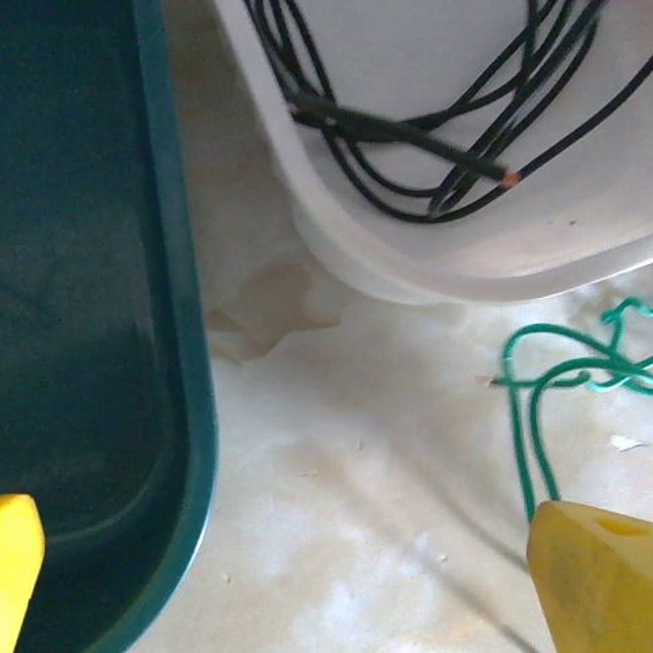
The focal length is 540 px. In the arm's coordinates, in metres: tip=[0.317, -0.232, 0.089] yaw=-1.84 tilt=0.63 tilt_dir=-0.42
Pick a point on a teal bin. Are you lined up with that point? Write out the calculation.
Teal bin: at (34, 363)
Spot straight below the gripper: (258, 480)
Error right in the picture ≈ -0.071 m
Error up in the picture ≈ 0.035 m
Picture right, in the arm's axes = (cos(yaw), sin(yaw)) = (cos(-1.84), sin(-1.84)) = (-0.266, -0.964)
Picture up, in the arm's axes = (-sin(yaw), cos(yaw)) = (0.964, -0.266)
Move = error right · picture right + error up · picture up = -0.071 · (-0.266, -0.964) + 0.035 · (0.964, -0.266) = (0.053, 0.059) m
New position = tip + move = (0.317, -0.232) + (0.053, 0.059) = (0.370, -0.173) m
Length of the move = √(0.053² + 0.059²) = 0.079 m
Lined up (within 0.02 m)? 0.079 ≥ 0.02, so no
